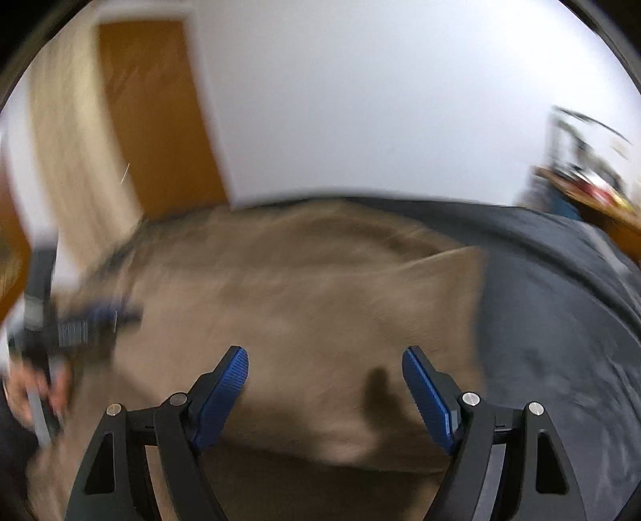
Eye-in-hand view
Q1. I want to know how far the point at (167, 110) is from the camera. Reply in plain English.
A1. Along the camera's viewing axis, the point at (167, 110) is 105.1 centimeters out.

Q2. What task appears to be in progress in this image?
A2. Handling or folding a cloth

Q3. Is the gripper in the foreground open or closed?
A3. The gripper is open, with its two fingers clearly apart.

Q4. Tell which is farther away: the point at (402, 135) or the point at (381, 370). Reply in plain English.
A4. Given the point at (402, 135) and the point at (381, 370), the farther one from the lens is the point at (402, 135).

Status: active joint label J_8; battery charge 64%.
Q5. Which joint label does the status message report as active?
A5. The status message reports J_8 as the active joint label.

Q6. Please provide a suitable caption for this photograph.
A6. A gripper with blue-padded fingers faces a brown cloth lying on a dark surface, while a hand holds another device at the left.

